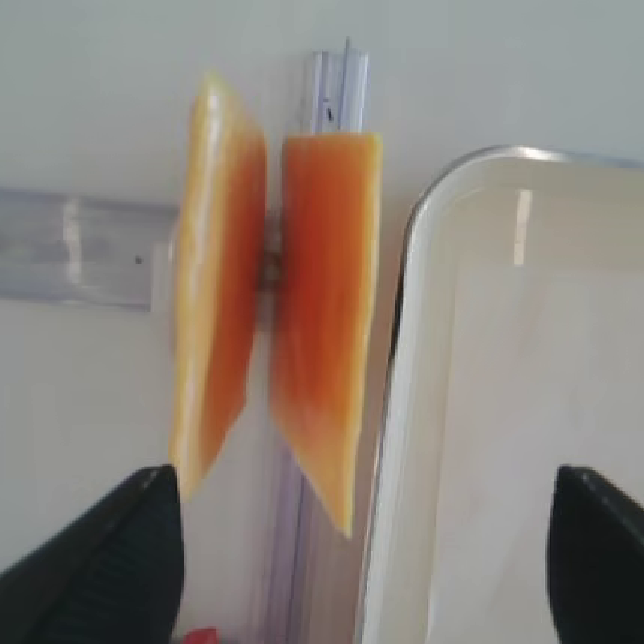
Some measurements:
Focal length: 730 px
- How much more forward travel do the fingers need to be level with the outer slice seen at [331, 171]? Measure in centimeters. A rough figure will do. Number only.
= 7
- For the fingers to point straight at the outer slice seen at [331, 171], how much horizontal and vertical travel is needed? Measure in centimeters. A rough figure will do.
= 1 left, then 4 up
